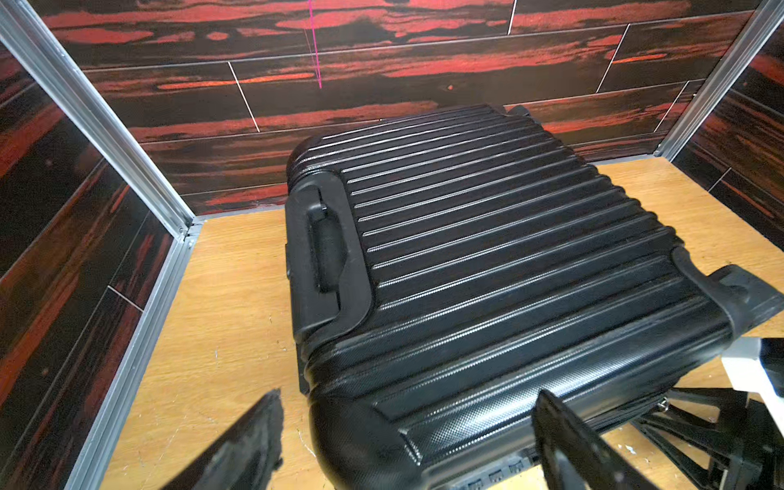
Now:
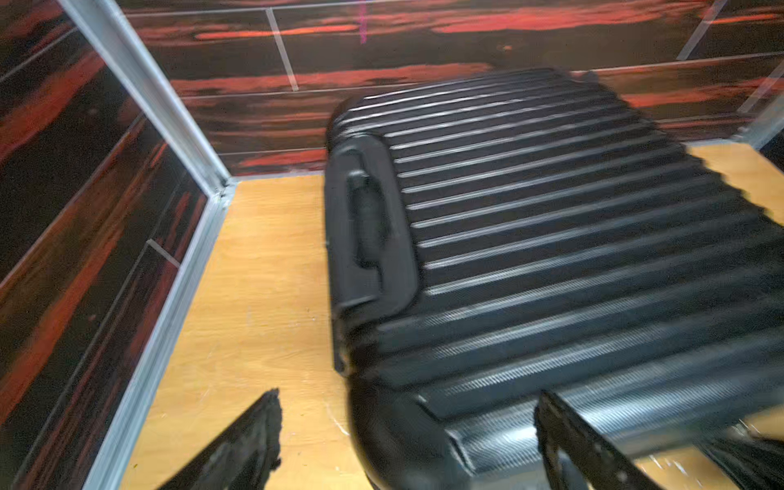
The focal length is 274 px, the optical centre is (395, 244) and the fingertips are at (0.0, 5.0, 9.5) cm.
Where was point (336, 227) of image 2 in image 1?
[298, 258]
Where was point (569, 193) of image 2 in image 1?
[501, 212]
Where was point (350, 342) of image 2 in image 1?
[312, 362]
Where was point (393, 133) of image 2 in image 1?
[349, 168]
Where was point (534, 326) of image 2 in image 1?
[470, 328]
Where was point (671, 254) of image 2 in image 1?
[582, 256]
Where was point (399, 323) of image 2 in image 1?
[355, 338]
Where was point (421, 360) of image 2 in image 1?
[375, 369]
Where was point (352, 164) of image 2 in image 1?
[311, 199]
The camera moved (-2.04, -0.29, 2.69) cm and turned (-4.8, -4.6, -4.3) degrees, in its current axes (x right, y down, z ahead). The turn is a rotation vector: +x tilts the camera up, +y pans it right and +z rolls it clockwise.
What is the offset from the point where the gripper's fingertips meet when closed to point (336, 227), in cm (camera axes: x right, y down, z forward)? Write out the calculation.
Same point in image 1: (298, 258)
Lens distortion: small
With the camera's turn undone = (298, 258) rotated by (4.8, 4.6, 4.3) degrees = (322, 229)
Parallax in x = 322 - 336 = -14 px
Pixels from centre = 322 - 395 = -73 px
Depth = (focal length * move right - pixels from centre * move ahead) / parallax = (274 * (-2.04) - (-73) * 2.69) / (-14) = (-558.96 - (-196.37)) / (-14) = -362.59 / (-14) = 25.9 cm
Right of the camera = (x - centre x) * depth / focal length = (336 - 395) * 25.9 / 274 = -5.6 cm
Down from the camera = (y - centre y) * depth / focal length = (227 - 244) * 25.9 / 274 = -1.6 cm
From the fingertips = (right, down, depth) - fingertips = (-5.6, -1.6, 25.9) - (0.0, 5.0, 9.5) = (-5.6, -6.6, 16.4) cm
Would the fingertips close on that exact spot? no
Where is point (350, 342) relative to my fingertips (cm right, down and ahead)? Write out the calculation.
Same point in image 1: (312, 362)
Lens distortion: small
With the camera's turn undone = (312, 362) rotated by (4.8, 4.6, 4.3) degrees = (330, 328)
Parallax in x = 330 - 350 = -20 px
Pixels from centre = 330 - 395 = -65 px
Depth = (focal length * move right - pixels from centre * move ahead) / parallax = (274 * (-2.04) - (-65) * 2.69) / (-20) = (-558.96 - (-174.85)) / (-20) = -384.11 / (-20) = 19.2 cm
Right of the camera: about -3.1 cm
Down from the camera: about 6.4 cm
From the fingertips = (right, down, depth) - fingertips = (-3.1, 6.4, 19.2) - (0.0, 5.0, 9.5) = (-3.1, 1.4, 9.7) cm
Would the fingertips close on that exact spot? no
